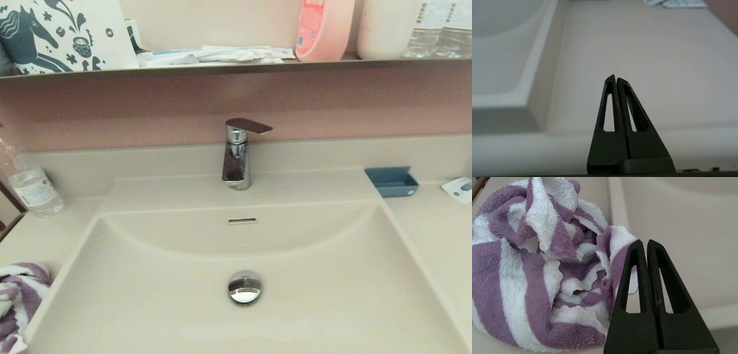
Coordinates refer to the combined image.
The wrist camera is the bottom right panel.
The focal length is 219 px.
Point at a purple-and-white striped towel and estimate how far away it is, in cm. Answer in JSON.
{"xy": [538, 274], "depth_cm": 19.0}
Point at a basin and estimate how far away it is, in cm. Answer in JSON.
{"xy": [712, 244], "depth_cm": 32.5}
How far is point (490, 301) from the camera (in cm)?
18.4
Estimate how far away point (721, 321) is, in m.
0.129
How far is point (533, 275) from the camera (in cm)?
19.4
